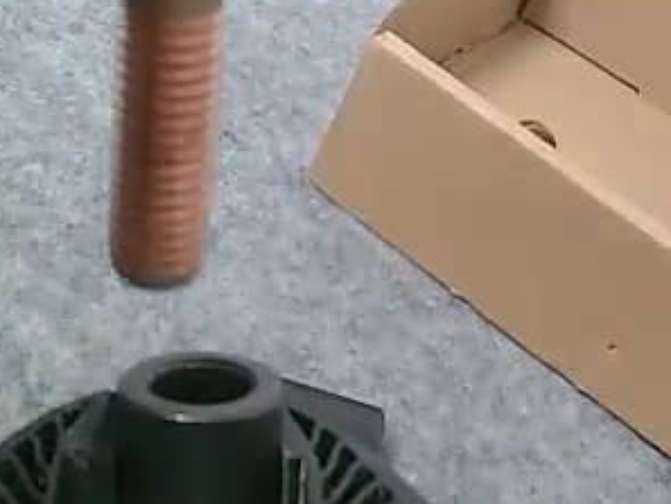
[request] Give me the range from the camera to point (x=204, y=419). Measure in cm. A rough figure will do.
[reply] 11 centimetres.
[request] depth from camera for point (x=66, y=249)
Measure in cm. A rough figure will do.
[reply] 31 centimetres.
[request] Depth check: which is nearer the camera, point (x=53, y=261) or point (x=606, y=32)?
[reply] Point (x=53, y=261).
